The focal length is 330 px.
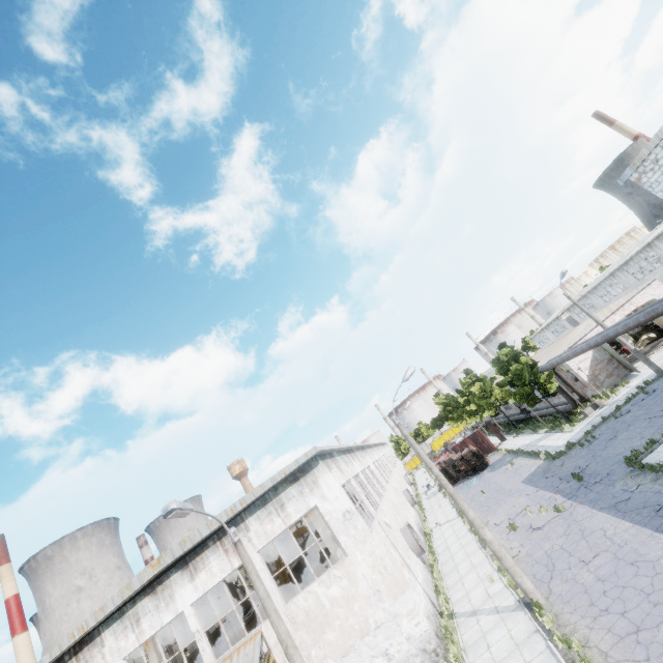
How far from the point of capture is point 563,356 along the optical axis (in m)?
26.1

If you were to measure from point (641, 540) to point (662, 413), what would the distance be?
11.3 m

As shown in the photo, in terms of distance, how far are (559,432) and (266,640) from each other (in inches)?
1133

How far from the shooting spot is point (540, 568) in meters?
15.0

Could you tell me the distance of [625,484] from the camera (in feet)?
52.6

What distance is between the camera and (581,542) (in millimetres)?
14570

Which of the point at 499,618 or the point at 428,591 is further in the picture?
the point at 428,591

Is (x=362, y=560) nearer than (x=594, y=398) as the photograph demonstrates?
Yes

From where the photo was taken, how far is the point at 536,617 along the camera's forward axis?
1244 centimetres

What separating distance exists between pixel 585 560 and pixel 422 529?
72.1 ft

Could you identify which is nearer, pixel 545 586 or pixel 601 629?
pixel 601 629

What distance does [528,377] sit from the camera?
31.9 meters

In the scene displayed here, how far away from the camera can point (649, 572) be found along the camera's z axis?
427 inches

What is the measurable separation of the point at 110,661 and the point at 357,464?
17.2m

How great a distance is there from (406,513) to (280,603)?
1890 cm

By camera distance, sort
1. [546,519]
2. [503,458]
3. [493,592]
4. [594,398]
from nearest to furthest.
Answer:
[493,592], [546,519], [594,398], [503,458]

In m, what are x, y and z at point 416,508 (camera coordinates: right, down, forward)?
(10.84, 22.41, 42.06)

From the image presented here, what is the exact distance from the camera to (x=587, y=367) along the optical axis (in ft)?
105

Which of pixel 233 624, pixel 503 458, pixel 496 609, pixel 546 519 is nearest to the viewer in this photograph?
pixel 496 609

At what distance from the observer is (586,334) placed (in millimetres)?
32938

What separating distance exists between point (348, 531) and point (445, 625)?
261 inches

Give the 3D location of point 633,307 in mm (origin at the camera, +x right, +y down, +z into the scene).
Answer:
(29890, -2410, 32812)

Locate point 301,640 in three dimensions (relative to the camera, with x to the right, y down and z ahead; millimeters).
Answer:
(-1315, 13774, 14766)
